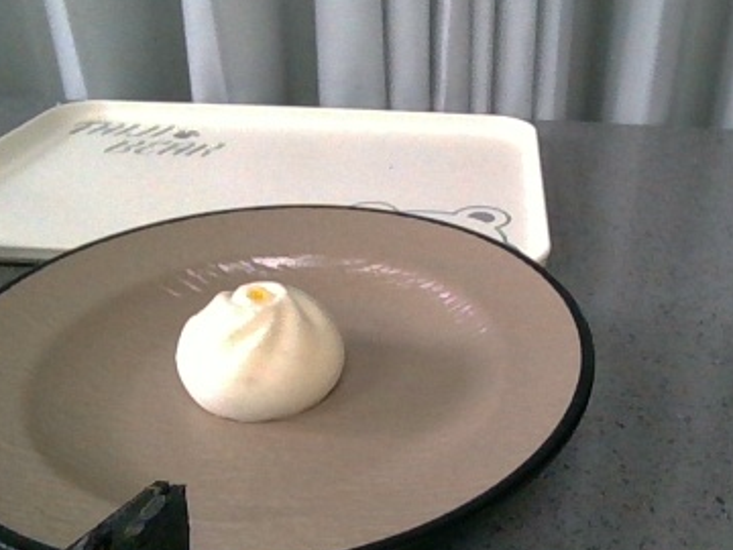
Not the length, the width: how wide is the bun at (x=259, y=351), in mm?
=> The span of the bun at (x=259, y=351) from edge to edge is 56 millimetres.
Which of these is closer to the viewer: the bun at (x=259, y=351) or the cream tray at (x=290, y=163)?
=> Looking at the bun at (x=259, y=351) and the cream tray at (x=290, y=163), the camera sits closer to the bun.
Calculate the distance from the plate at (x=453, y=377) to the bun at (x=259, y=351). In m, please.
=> A straight line from the plate at (x=453, y=377) to the bun at (x=259, y=351) would be 0.073 metres long.
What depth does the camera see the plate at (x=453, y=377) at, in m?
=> From the lens, the plate at (x=453, y=377) is about 0.300 metres away.
